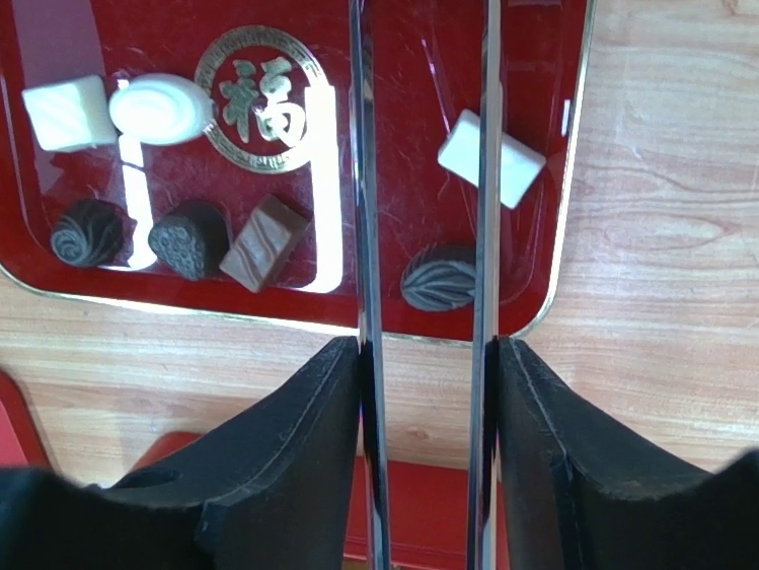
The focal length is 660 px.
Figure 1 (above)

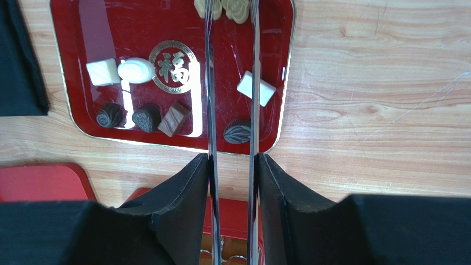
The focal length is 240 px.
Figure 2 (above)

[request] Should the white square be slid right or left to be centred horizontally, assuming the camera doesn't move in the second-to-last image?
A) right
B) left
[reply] A
